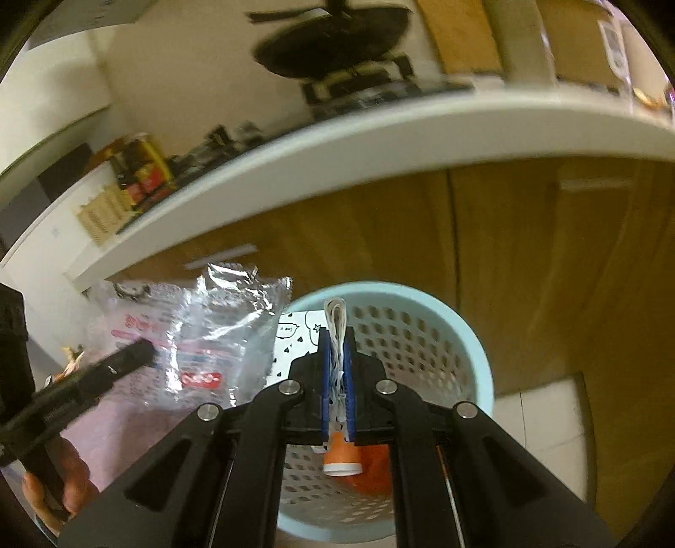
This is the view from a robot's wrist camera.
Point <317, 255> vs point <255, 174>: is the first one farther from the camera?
yes

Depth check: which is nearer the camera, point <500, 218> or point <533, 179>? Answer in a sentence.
That's point <533, 179>.

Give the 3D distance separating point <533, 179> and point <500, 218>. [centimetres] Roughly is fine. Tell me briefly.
Estimated: 6 cm.

